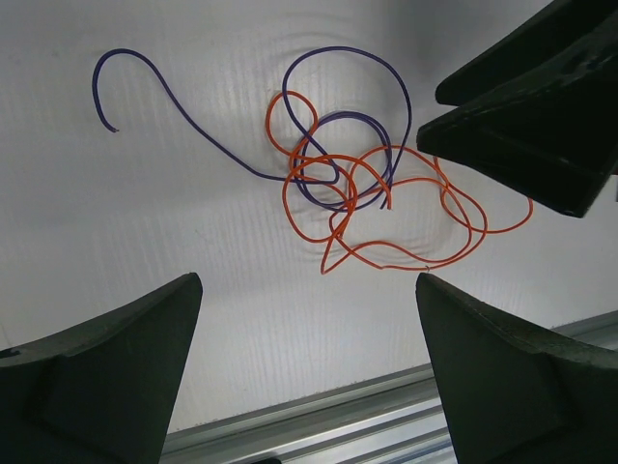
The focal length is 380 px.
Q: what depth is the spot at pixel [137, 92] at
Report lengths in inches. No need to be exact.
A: ~7 inches
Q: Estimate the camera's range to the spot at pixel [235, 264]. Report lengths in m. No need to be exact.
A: ~0.22 metres
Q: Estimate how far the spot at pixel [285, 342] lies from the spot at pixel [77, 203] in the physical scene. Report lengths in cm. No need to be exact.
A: ~15 centimetres
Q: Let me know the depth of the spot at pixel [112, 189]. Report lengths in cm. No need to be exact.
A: ~19 centimetres
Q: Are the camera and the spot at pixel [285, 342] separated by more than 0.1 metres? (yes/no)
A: Yes
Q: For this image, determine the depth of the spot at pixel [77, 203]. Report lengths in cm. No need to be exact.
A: ~19 centimetres
